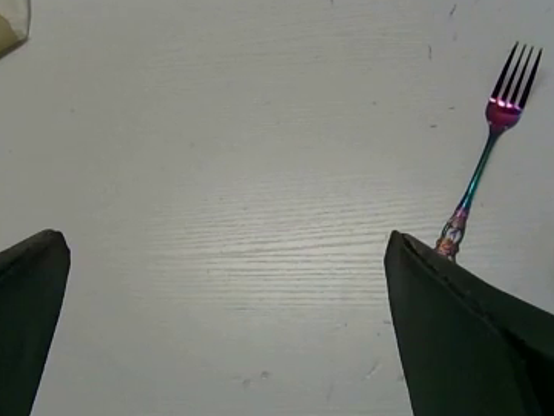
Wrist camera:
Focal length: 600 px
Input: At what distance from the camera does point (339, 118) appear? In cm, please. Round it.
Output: 50cm
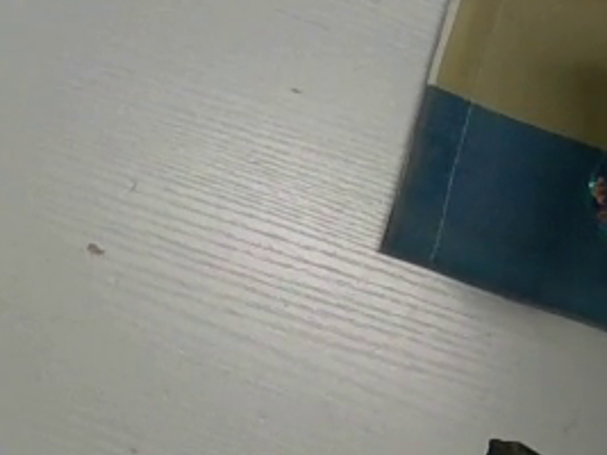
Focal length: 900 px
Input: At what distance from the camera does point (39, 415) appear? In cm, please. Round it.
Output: 33cm
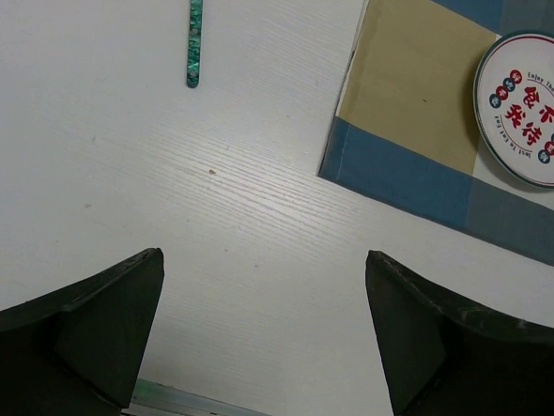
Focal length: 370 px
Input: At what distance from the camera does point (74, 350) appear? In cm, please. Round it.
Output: 9cm
